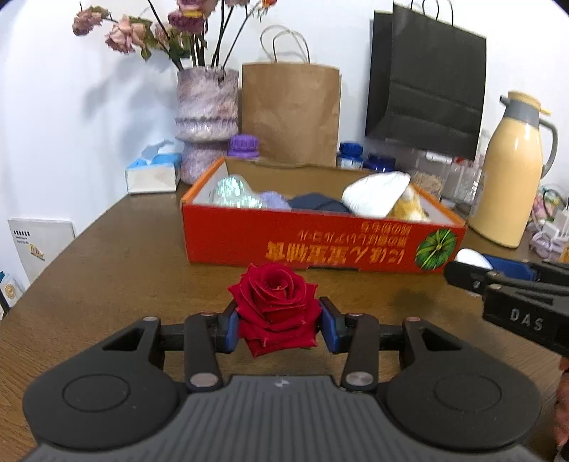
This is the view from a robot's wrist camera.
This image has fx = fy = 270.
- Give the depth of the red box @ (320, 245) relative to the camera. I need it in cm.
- approx. 26.8 centimetres
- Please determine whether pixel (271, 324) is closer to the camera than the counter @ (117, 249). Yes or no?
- yes
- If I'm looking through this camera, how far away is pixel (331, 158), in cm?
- approx. 53.6 centimetres
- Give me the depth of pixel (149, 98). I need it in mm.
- approx. 517 millimetres
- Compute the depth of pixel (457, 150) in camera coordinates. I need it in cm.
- approx. 47.7 centimetres
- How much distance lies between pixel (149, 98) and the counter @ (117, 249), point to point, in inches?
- approx. 17.0 inches
